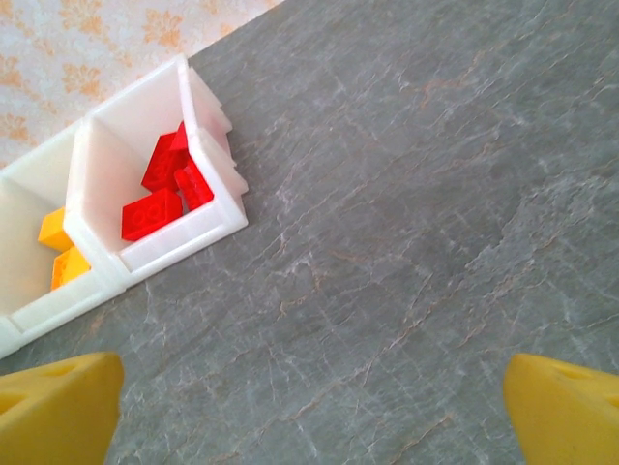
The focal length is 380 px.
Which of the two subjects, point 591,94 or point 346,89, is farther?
point 346,89

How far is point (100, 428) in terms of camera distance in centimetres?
8.4

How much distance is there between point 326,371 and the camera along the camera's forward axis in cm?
24.0

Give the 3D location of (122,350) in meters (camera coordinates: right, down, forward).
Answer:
(-0.161, 0.102, 0.316)

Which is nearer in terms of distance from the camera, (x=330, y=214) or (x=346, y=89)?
(x=330, y=214)

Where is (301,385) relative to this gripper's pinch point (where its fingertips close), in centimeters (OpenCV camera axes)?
(-0.8, 6.4, 14.8)

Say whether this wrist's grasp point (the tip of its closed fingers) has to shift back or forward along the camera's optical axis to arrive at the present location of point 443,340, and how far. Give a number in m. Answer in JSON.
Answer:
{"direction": "forward", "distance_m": 0.127}

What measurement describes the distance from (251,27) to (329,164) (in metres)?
0.275

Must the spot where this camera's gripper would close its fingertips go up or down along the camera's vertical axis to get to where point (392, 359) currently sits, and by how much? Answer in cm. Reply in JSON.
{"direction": "down", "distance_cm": 4.3}

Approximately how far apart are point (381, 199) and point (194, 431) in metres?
0.209

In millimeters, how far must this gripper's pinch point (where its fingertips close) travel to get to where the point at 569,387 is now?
53

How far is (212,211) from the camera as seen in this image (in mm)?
287

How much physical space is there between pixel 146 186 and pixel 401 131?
24.5cm

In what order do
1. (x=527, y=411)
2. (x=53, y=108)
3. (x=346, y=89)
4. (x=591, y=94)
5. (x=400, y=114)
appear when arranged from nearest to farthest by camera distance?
(x=527, y=411), (x=591, y=94), (x=400, y=114), (x=346, y=89), (x=53, y=108)

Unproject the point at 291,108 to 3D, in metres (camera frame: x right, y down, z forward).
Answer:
(-0.022, -0.119, 0.373)

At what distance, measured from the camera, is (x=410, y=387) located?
0.216 meters

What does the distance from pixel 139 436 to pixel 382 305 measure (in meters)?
0.200

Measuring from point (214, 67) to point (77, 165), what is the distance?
22.1 cm

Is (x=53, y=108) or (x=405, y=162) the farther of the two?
(x=53, y=108)

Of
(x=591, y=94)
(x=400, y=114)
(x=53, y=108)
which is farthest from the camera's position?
(x=53, y=108)

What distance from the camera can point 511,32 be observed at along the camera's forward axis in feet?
1.009

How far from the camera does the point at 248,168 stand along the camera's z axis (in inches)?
14.10

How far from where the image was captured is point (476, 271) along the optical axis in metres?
0.231

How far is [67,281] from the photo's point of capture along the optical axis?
33.1 cm

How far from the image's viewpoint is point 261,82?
41.5 centimetres

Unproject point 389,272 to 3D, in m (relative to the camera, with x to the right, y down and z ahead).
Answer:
(0.051, 0.029, 0.253)

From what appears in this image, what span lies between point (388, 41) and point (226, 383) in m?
0.333
